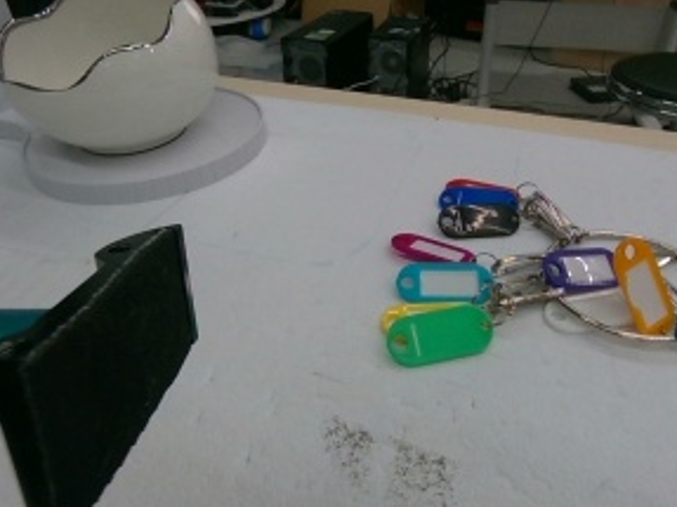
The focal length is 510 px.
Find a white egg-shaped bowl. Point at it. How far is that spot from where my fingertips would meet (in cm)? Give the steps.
Where the fingertips would meet: at (420, 253), depth ≈ 11.2 cm
White egg-shaped bowl: at (102, 62), depth ≈ 28.4 cm
Forward = object depth − fingertip depth = 28.4 − 11.2 = 17.2 cm
Right of the fingertips ≈ -16.3 cm
Down from the fingertips ≈ -9.6 cm
Total distance = √(forward² + right² + down²) = √(17.2² + (-16.3)² + (-9.6)²) = 25.6 cm
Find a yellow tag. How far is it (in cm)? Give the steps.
Position in the image: (638, 272)
Edge pixels: (626, 239), (662, 334)
Apparent size = √((662 − 626)² + (334 − 239)²) = 102 px
True size ≈ 4.5 cm
Depth = focal length × true size ÷ apparent size = 510 × 4.5 ÷ 102 = 22.5 cm
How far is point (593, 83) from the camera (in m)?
2.151
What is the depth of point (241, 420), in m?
0.197
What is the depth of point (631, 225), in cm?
29.9
